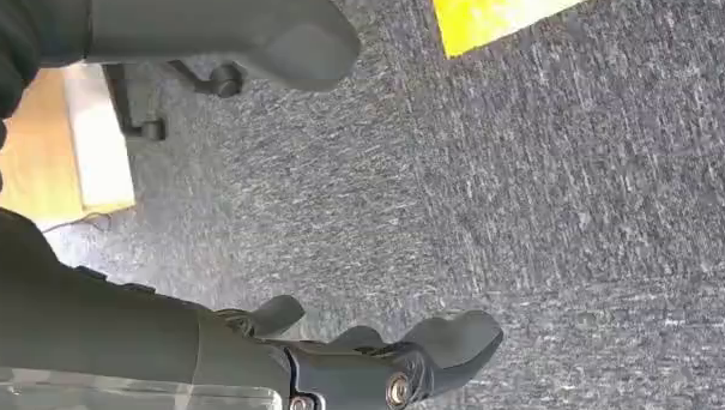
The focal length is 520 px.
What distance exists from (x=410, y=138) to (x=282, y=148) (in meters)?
0.32

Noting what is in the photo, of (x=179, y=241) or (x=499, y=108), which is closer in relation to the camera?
(x=499, y=108)

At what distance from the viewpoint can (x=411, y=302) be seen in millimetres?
855

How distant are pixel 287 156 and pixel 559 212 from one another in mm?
550

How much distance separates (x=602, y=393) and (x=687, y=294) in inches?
6.76

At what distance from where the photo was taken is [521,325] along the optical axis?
72.3cm

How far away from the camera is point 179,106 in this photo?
1.30 meters

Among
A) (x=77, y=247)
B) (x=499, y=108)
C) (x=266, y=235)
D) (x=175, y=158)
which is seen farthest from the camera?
(x=77, y=247)

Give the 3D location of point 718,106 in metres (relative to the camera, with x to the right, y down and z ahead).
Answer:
(0.368, -0.103, 0.534)

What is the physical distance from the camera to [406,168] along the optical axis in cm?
82.5

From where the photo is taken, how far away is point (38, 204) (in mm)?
1467

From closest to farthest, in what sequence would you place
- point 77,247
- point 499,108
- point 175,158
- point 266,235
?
point 499,108 < point 266,235 < point 175,158 < point 77,247

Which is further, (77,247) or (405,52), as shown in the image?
(77,247)

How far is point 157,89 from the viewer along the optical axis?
1374 millimetres

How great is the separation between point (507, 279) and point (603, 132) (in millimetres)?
237

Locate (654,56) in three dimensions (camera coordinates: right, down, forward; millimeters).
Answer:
(322, -163, 569)

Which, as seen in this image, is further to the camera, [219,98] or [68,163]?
[68,163]

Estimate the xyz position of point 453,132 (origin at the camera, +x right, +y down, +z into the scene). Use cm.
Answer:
(13.3, -10.6, 75.9)

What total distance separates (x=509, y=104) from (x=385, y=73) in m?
0.23

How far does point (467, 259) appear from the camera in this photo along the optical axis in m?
0.77

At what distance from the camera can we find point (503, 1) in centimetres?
68.2

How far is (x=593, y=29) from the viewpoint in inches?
23.91

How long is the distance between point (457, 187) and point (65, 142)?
1.25 meters
